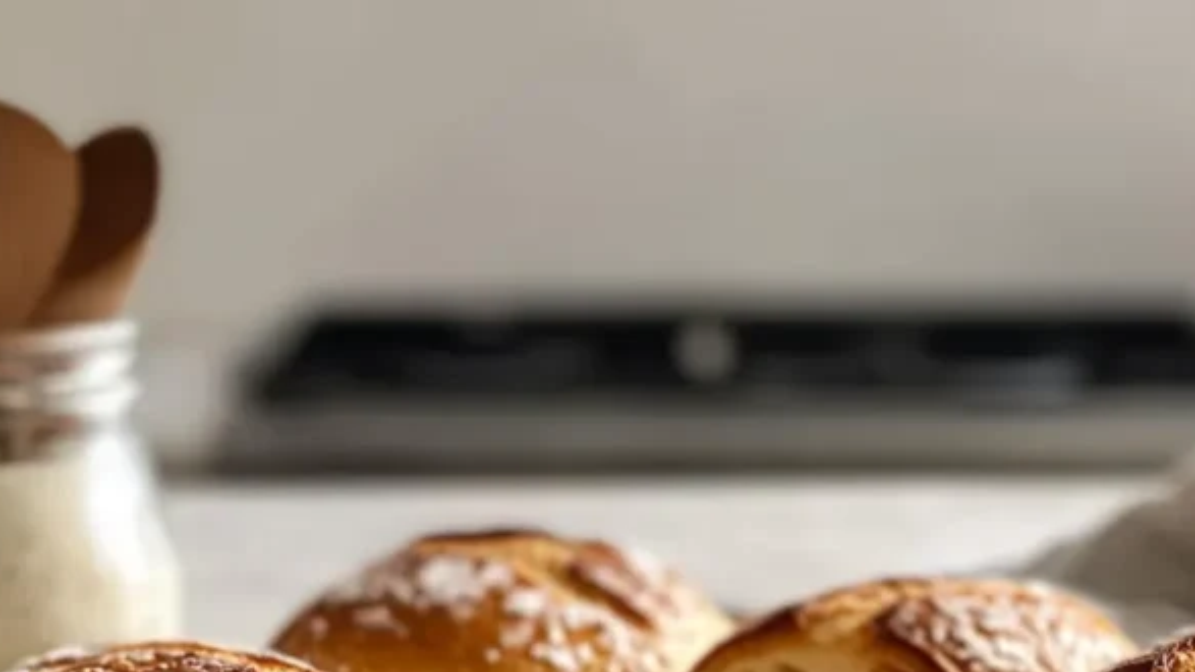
[request] Distance of the second glass jar near x=43, y=501 from the lens? (in centimeters) Just the number.
[reply] 128
